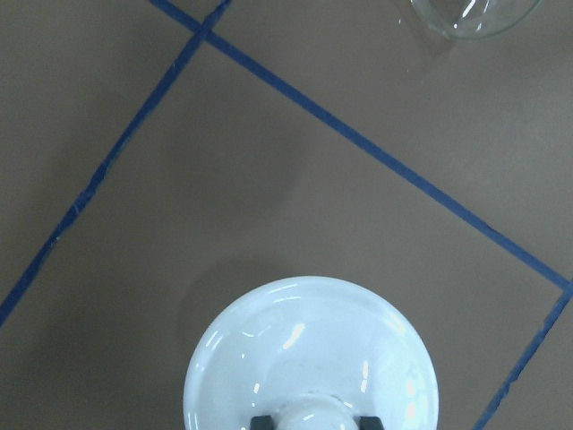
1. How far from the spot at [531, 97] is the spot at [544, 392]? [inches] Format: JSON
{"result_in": 10.6}
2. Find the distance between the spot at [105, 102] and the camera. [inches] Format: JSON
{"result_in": 13.1}
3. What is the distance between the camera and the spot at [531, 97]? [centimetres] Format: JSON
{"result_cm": 36.8}
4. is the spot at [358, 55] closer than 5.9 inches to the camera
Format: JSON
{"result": false}
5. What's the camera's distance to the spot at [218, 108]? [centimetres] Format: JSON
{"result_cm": 34.3}
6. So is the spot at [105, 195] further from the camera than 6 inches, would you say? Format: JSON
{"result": true}
